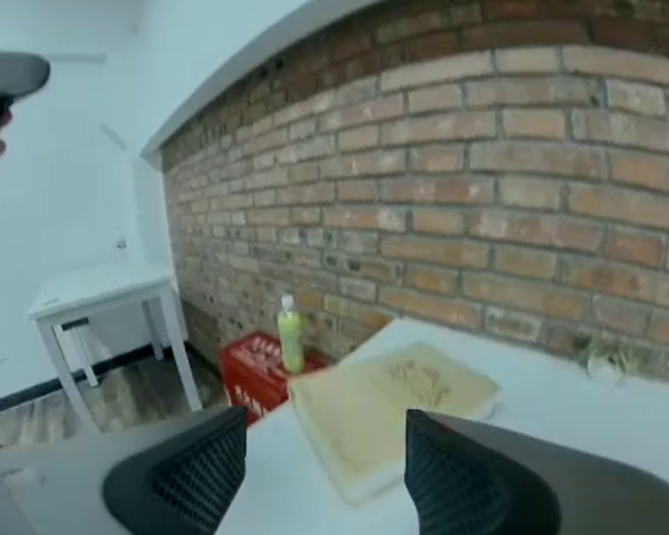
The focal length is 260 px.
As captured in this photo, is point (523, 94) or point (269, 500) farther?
point (523, 94)

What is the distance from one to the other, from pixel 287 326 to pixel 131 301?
27.00 inches

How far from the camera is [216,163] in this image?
0.976 m

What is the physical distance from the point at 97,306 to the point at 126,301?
112 millimetres

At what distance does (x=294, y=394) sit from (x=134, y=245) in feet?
5.583

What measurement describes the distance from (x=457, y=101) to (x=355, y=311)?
521 millimetres

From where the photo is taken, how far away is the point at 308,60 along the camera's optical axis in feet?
1.960

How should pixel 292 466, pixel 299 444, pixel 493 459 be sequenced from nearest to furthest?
pixel 493 459 < pixel 292 466 < pixel 299 444

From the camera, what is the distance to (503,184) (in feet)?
1.309

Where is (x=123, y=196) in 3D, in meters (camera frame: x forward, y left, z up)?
(1.328, 1.324, 0.475)

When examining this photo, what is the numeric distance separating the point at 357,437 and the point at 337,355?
534 mm

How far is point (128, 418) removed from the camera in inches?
39.88

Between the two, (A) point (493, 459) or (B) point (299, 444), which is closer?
(A) point (493, 459)

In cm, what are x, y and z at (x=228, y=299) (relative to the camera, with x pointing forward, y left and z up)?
(111.7, 48.7, -14.4)

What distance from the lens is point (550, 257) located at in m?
0.366

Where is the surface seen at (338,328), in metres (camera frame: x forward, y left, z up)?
(0.707, -0.012, -0.172)

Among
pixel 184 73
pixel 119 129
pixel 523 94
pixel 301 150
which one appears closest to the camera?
pixel 523 94

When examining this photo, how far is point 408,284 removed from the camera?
55.3 centimetres

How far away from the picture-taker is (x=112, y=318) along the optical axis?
1.373 meters

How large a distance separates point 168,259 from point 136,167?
2.083 ft

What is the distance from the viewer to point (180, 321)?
5.508ft

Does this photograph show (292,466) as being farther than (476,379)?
No

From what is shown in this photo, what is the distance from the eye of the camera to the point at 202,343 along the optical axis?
149.9cm
